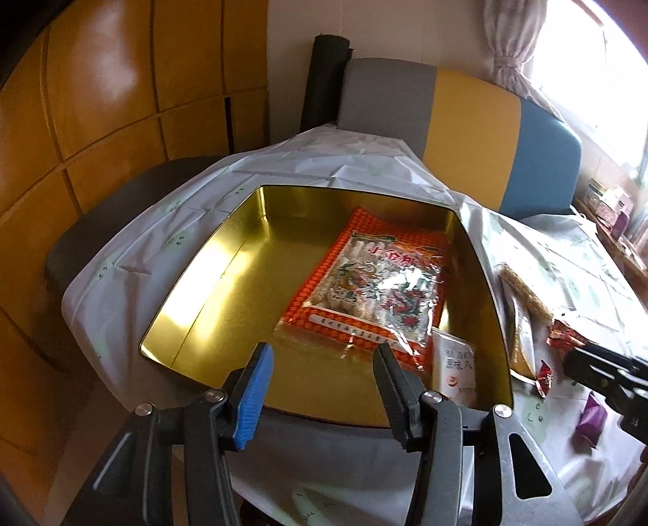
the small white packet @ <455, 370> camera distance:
16.6 centimetres
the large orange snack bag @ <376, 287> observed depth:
23.3 centimetres
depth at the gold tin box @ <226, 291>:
25.2 centimetres
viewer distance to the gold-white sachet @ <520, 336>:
19.9 centimetres
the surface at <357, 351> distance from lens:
20.2 centimetres
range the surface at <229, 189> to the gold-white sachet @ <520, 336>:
50.3 centimetres
